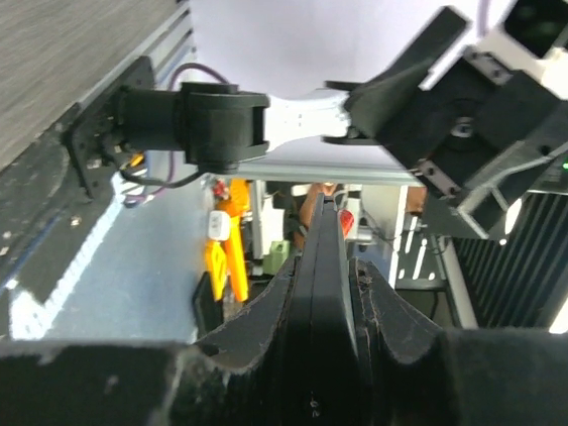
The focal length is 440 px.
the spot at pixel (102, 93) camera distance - 443 mm
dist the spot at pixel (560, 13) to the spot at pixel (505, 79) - 49 mm
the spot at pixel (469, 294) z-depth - 4864 mm
